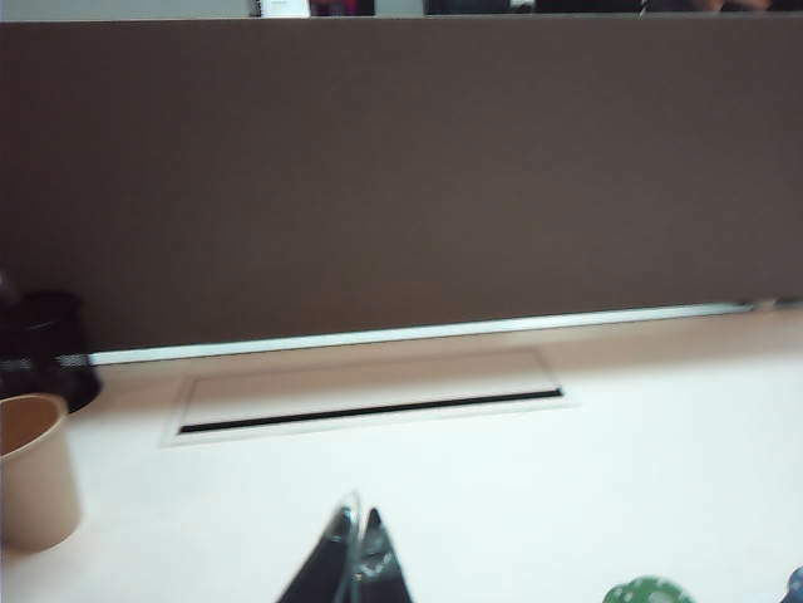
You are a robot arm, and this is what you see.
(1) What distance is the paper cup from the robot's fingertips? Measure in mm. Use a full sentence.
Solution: The straight-line distance between the gripper tips and the paper cup is 401mm.
